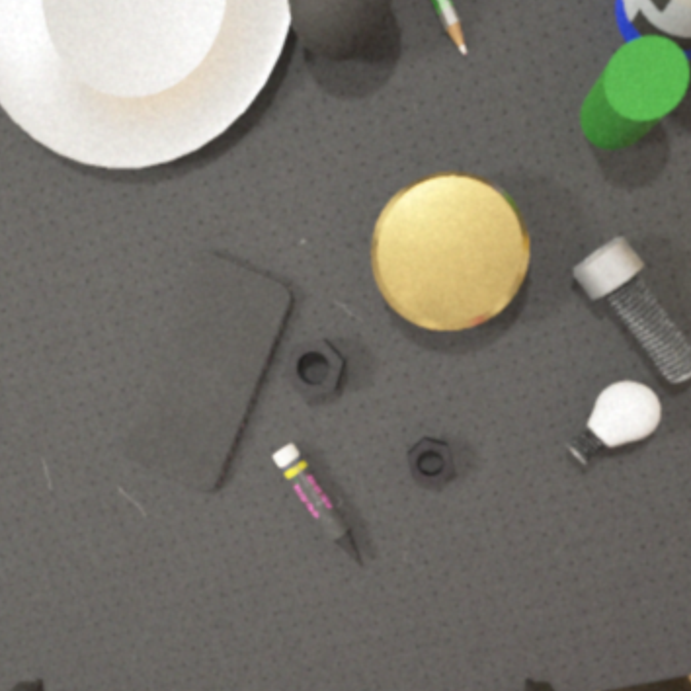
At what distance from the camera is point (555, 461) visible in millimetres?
371

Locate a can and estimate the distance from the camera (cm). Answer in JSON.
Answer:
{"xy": [449, 250], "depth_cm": 34.2}

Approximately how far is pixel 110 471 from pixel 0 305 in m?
0.13

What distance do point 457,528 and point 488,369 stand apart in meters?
0.10

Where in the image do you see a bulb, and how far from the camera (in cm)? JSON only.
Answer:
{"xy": [617, 418], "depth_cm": 33.6}

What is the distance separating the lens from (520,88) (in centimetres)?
36.9

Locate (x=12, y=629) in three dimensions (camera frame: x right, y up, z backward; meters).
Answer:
(-0.239, -0.204, -0.429)

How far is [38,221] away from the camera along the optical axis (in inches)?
16.33

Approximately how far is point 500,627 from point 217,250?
11.66 inches

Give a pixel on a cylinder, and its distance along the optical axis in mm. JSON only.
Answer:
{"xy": [635, 92], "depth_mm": 312}

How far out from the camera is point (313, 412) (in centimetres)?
39.2

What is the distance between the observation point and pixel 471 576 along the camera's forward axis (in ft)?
1.25

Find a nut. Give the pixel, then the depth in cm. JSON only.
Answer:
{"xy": [430, 475], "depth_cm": 37.2}

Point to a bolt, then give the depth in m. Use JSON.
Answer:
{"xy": [637, 307], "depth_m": 0.342}

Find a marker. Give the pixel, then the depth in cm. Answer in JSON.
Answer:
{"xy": [317, 500], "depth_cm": 37.8}

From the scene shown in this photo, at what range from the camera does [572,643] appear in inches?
14.65

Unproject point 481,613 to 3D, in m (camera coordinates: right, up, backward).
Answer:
(0.086, -0.170, -0.380)

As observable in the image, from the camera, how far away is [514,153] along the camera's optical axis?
14.57 inches

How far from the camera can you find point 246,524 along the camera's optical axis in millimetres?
401
